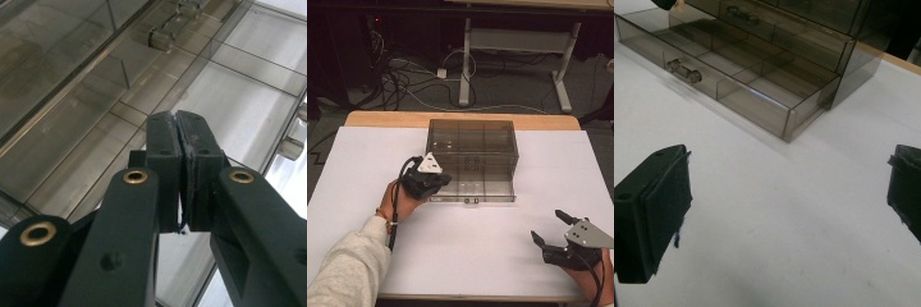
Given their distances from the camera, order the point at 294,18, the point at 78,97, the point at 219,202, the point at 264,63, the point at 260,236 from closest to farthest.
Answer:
the point at 260,236
the point at 219,202
the point at 78,97
the point at 264,63
the point at 294,18

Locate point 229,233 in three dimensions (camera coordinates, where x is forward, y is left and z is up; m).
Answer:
(0.074, -0.020, -0.021)

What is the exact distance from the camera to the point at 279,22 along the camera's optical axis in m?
0.210

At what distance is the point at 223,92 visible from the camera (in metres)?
0.180

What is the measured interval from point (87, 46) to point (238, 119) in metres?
0.104

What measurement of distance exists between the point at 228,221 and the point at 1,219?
82mm

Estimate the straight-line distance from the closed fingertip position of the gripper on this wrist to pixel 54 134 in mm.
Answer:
46

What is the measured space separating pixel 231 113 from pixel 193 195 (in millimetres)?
100

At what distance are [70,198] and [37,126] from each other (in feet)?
0.204

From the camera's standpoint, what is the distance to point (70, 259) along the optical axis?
0.062 m

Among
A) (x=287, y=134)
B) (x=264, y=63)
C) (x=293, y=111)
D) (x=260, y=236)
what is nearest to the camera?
(x=260, y=236)

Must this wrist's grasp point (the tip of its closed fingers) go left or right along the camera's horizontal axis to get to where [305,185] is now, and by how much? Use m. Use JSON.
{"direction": "right", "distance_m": 0.074}

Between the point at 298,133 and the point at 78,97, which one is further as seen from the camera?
the point at 298,133

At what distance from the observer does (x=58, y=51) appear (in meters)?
0.092

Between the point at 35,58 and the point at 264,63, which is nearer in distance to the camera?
the point at 35,58

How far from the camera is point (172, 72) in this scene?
19.0 cm

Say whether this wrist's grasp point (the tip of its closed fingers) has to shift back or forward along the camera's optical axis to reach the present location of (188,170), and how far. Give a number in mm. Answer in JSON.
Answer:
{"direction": "back", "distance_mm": 23}

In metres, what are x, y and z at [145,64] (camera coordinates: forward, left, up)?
(0.142, 0.004, 0.045)

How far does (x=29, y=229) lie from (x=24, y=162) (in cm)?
4.7

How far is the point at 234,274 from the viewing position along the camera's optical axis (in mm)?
71

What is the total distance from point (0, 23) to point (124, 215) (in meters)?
0.059

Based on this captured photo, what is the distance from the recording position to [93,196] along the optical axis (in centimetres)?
15.1

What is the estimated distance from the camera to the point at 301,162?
0.153m

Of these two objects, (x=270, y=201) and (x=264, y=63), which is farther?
(x=264, y=63)

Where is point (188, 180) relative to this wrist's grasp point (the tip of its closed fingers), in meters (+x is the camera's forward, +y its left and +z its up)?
(-0.022, -0.004, -0.013)

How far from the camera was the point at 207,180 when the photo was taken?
3.31 inches

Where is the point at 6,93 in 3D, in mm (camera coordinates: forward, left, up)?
(83, 44, 18)
